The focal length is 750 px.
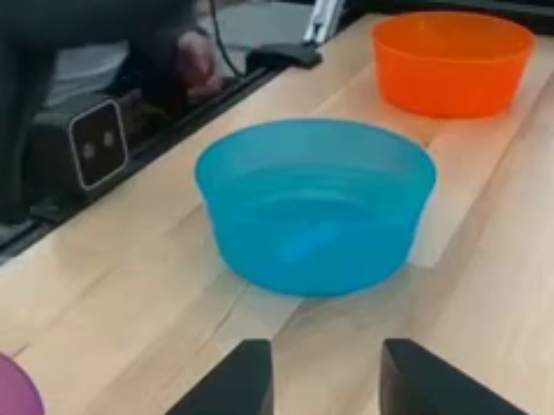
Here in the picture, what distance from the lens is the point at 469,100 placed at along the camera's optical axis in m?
0.537

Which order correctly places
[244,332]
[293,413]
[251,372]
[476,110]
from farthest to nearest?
[476,110], [244,332], [293,413], [251,372]

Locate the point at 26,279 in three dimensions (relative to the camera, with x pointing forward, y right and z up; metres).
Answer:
(0.370, -0.124, -0.036)

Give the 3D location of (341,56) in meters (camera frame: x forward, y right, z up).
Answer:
(0.667, 0.056, 0.131)

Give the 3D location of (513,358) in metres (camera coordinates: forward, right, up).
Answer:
(0.316, 0.100, -0.064)

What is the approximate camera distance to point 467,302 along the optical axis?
1.150 feet

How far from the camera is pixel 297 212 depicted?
1.382 feet

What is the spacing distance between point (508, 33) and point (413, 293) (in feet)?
0.983

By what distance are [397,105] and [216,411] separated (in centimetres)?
50.3

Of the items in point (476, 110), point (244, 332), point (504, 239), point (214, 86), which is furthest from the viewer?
point (214, 86)

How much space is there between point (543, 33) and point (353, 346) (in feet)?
1.623

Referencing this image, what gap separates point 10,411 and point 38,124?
203mm

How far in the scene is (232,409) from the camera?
0.080m

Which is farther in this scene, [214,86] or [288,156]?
[214,86]

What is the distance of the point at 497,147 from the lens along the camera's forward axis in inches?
19.62

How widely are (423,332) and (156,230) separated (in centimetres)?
15.8

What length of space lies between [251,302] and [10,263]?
0.426 ft

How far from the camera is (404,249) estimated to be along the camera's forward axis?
0.365 meters

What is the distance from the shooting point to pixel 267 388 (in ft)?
0.287

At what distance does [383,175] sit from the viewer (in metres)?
0.414

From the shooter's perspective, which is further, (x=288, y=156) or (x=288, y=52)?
(x=288, y=52)

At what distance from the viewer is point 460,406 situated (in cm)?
8.3
